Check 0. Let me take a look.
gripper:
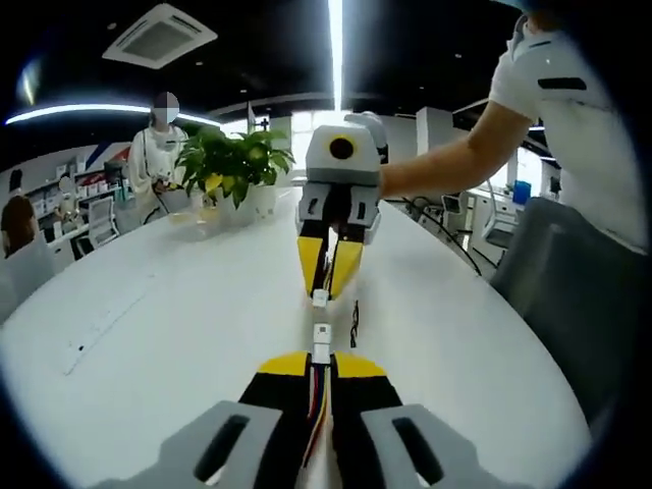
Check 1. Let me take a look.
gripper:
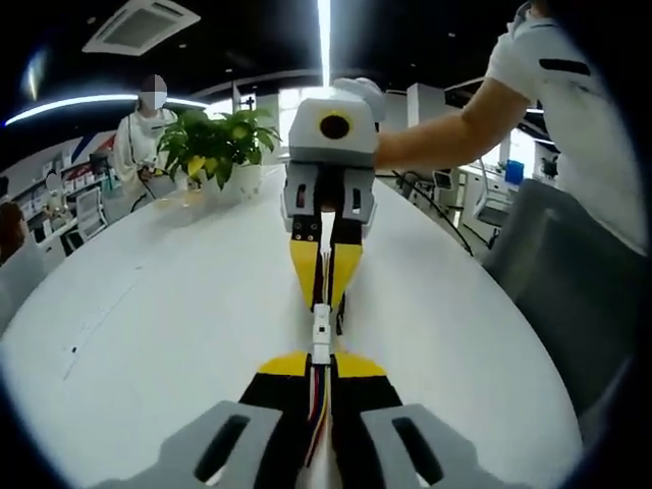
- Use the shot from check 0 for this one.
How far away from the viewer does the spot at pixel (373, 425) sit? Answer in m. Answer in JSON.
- {"answer_m": 0.046}
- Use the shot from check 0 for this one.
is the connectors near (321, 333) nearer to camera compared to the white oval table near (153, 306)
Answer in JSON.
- {"answer": true}
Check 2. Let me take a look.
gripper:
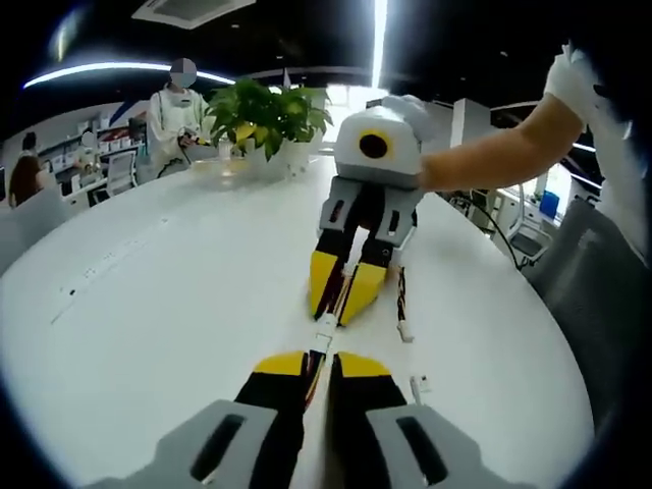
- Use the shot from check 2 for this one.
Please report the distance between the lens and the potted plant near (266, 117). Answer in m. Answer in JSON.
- {"answer_m": 0.454}
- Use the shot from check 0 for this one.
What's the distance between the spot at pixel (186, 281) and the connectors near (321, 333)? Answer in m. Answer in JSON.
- {"answer_m": 0.292}
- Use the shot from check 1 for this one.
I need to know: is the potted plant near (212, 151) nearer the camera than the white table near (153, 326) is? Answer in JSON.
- {"answer": false}
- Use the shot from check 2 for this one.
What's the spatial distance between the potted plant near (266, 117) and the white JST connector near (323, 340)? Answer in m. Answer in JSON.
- {"answer_m": 0.533}
